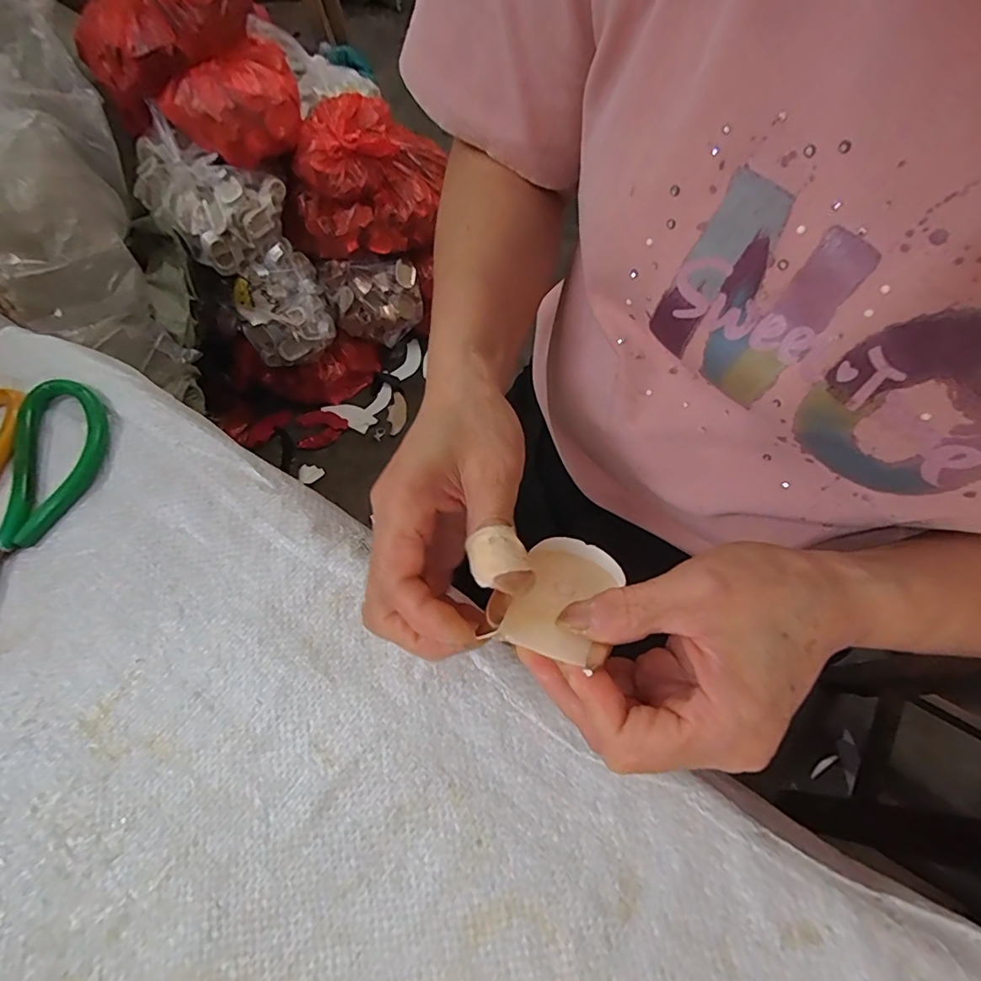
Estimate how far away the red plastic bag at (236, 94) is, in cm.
83.5
